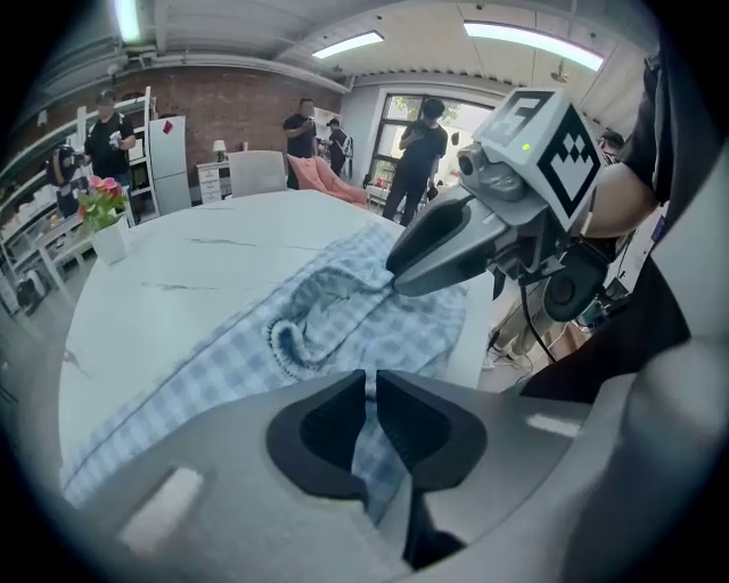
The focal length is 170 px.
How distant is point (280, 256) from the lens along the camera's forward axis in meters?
0.239

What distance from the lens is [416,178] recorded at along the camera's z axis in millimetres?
1707

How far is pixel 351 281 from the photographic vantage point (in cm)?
19.8

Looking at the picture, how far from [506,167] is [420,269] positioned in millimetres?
98

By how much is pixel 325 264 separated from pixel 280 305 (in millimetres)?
76

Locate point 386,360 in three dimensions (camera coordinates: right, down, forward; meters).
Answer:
(0.017, 0.067, 0.144)

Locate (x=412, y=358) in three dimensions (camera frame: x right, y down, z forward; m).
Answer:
(0.042, 0.067, 0.149)

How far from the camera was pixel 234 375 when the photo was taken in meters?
0.101

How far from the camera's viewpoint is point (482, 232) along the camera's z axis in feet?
0.335

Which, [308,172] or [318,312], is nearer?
[318,312]

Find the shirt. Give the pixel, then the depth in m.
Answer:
(341, 308), 0.178 m

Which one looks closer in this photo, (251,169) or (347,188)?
(251,169)

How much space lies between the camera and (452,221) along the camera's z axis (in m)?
0.155

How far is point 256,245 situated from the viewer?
25.0 cm

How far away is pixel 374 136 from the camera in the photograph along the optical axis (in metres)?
3.132

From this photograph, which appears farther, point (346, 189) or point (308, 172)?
point (346, 189)

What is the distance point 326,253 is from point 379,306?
110mm

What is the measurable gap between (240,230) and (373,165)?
431.4 cm
